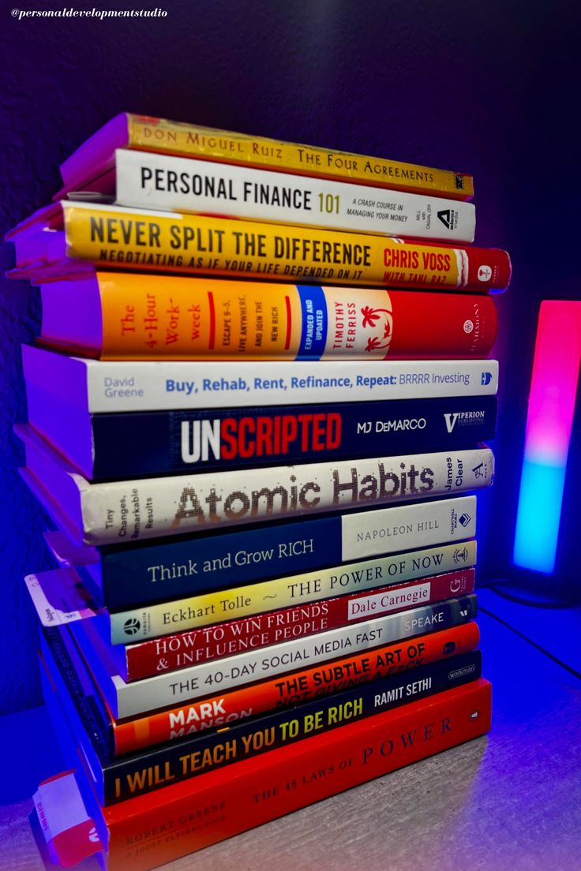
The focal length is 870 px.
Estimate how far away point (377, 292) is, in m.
0.47
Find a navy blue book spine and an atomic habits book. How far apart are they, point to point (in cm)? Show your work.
Navy blue book spine: at (283, 435), depth: about 45.1 cm
Atomic habits book: at (243, 492), depth: about 44.1 cm
Gap in the image plane: about 3.6 cm
Depth gap = 45.1 - 44.1 = 1.0 cm
Distance = sqrt(gap in the image plane^2 + depth gap^2) = sqrt(3.6^2 + 1.0^2) = 3.7 cm
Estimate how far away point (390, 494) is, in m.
0.49
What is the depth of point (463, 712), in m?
0.52
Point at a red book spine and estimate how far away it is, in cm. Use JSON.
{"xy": [293, 687], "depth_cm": 47.1}
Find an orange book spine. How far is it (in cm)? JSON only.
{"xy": [275, 321], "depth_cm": 43.7}
